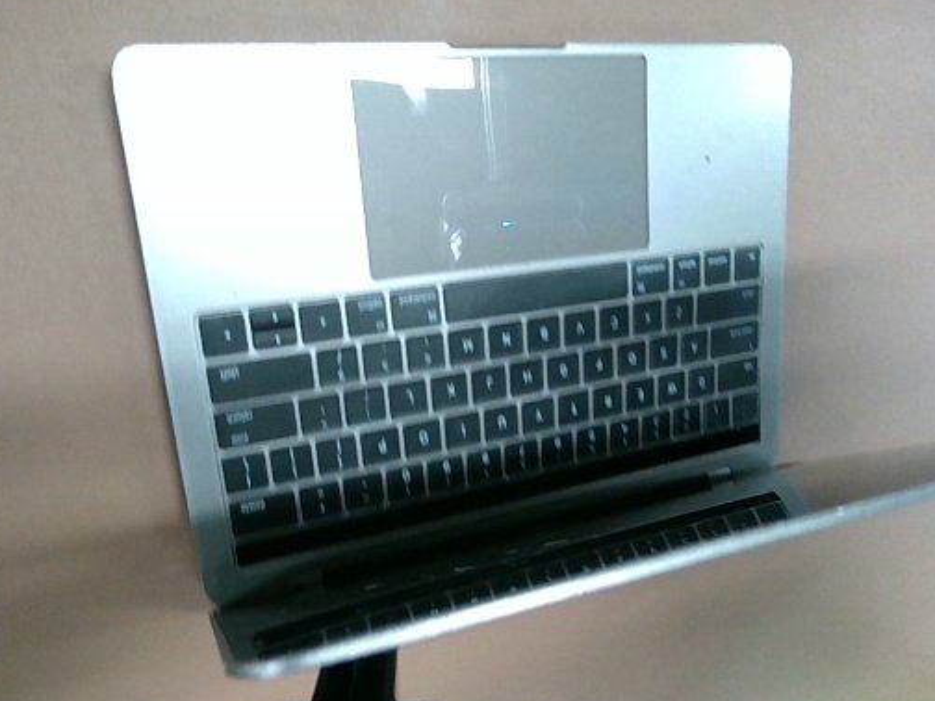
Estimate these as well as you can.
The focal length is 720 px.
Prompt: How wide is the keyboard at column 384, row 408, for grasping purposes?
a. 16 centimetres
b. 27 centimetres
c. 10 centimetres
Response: c

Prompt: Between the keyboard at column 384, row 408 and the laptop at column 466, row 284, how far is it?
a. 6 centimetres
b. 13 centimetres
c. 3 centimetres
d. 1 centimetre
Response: a

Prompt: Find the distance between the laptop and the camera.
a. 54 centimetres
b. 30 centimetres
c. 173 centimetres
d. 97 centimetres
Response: b

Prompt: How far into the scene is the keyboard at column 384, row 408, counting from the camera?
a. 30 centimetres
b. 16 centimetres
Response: a

